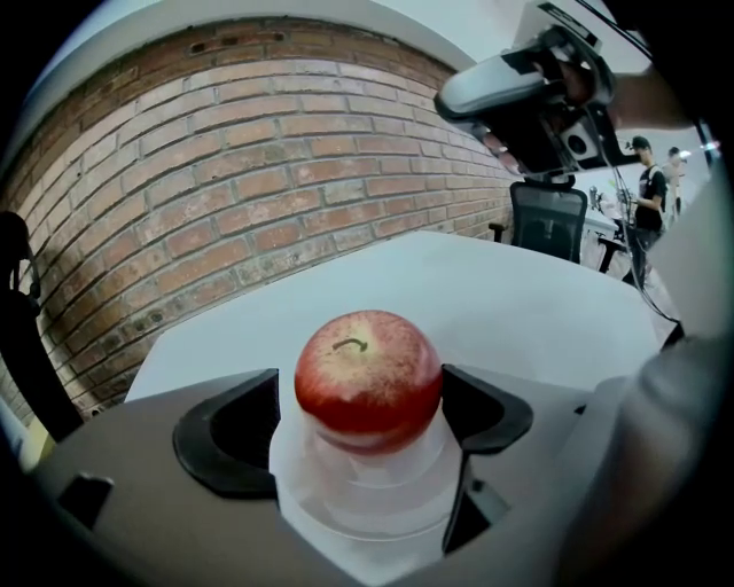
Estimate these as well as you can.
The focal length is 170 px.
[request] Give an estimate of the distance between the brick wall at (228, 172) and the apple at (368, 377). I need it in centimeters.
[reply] 42.2 cm
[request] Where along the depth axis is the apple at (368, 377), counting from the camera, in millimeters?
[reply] 66 mm
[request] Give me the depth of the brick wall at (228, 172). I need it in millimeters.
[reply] 245 mm
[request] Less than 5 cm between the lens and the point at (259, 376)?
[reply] no
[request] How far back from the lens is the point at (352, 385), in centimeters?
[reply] 6.5 cm
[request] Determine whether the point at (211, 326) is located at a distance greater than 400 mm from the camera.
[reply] no
